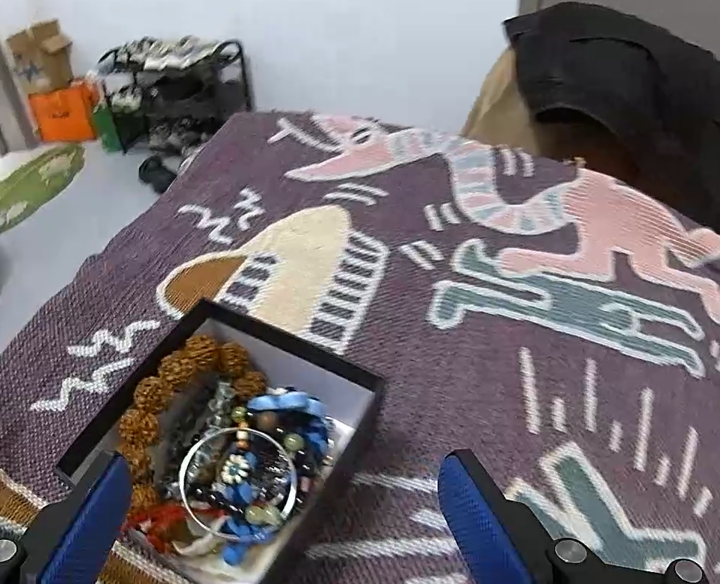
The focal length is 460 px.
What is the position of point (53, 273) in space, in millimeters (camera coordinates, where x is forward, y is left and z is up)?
(1344, 1053, 87)

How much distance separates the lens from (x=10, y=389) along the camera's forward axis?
225 mm

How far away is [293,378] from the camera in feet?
0.735

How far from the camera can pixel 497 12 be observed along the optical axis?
1.281 meters

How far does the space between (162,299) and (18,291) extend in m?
1.434

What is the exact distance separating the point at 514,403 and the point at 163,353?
0.194 meters

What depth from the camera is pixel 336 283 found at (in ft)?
1.025

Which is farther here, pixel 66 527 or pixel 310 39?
pixel 310 39

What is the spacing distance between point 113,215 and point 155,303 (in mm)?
1532

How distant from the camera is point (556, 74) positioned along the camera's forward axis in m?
0.481

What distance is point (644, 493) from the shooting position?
212 mm

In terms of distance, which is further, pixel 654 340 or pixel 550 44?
pixel 550 44

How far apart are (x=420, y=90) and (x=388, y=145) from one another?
4.324 ft

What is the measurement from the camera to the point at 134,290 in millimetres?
295

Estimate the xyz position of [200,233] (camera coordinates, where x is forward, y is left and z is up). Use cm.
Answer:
(34.5, 12.4, 4.7)

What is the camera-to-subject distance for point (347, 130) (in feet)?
1.426

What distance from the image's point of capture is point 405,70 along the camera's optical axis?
5.044 feet

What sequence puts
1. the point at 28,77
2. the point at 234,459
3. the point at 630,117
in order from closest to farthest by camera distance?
the point at 234,459, the point at 630,117, the point at 28,77

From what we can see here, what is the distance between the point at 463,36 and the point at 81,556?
1666mm

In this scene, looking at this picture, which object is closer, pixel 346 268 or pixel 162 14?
pixel 346 268

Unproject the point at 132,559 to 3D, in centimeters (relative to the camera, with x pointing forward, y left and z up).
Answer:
(17.5, 10.7, -13.0)

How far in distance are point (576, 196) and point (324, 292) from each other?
250mm

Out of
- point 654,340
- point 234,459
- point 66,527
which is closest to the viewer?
point 66,527
